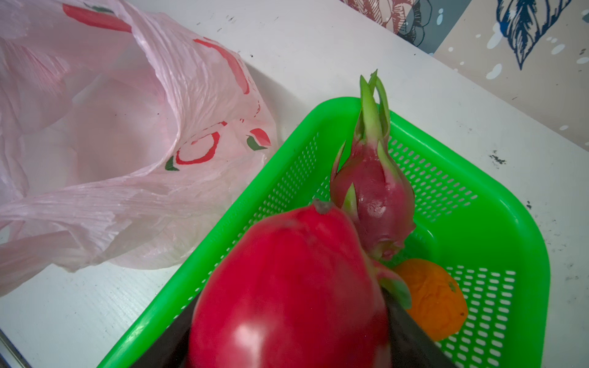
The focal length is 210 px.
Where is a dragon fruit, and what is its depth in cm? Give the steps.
Pixel: (371, 190)
Edge pixels: (330, 179), (394, 161)
Apparent span = sqrt((394 - 330)^2 + (179 - 161)^2) = 66 px
Actual span ≈ 7.0 cm
Distance from the camera = focal length * actual span / apparent span = 210 * 7.0 / 66 = 22.3 cm
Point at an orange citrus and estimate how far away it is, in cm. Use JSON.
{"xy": [438, 311], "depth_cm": 19.2}
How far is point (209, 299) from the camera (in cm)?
6.7
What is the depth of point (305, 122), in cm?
21.8
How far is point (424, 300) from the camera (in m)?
0.197
